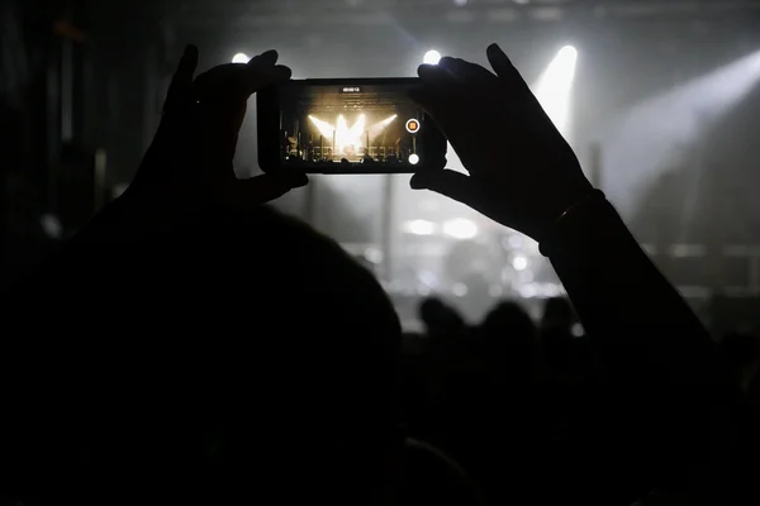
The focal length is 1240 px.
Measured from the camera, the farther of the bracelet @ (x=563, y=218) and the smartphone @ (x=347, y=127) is the smartphone.
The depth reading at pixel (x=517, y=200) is 886 millimeters.
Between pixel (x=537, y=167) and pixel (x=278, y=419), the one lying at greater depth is pixel (x=537, y=167).
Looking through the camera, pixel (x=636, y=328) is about 791 millimeters away.
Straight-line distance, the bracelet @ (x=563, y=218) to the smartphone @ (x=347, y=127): 336 millimeters.
